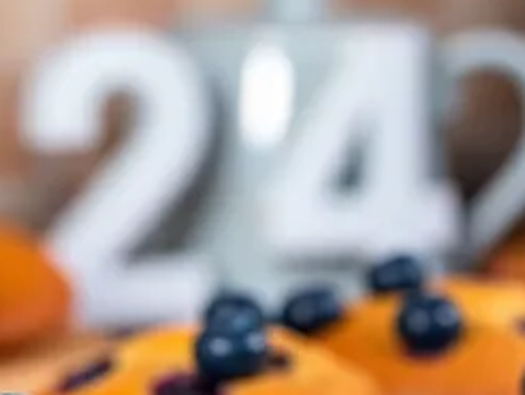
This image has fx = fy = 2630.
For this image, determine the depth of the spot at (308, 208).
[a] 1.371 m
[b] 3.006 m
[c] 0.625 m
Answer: c
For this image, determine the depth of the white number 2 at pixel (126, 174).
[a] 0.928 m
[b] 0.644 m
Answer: b
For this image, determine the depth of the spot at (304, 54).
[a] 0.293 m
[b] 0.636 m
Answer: b
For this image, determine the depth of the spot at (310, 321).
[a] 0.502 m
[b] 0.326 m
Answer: a
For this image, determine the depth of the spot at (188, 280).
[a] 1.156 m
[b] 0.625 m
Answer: b
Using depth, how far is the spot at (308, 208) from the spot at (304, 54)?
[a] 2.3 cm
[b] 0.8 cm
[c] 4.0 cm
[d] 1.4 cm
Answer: c
